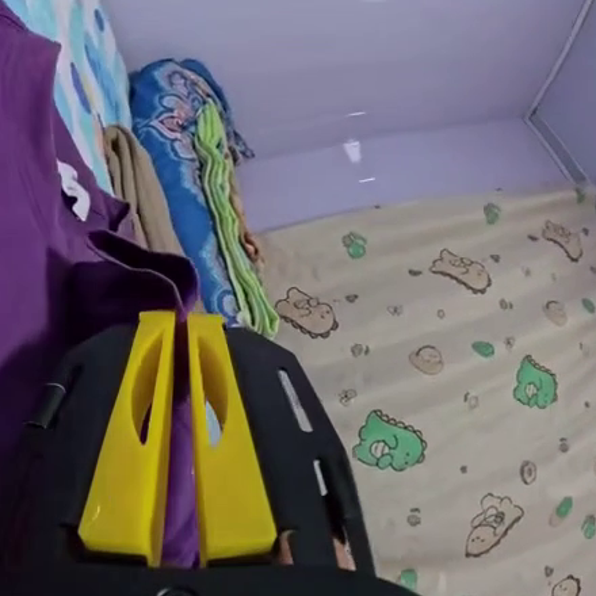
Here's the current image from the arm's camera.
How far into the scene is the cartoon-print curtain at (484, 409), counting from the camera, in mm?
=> I'd say 1209 mm.
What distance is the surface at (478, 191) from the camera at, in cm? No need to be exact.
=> About 159 cm from the camera.
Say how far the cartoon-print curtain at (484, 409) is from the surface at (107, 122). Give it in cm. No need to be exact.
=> Around 133 cm.
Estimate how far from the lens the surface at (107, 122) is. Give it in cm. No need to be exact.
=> Estimated at 52 cm.
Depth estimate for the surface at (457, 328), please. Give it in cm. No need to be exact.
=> That's 129 cm.
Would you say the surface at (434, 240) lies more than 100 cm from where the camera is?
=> Yes
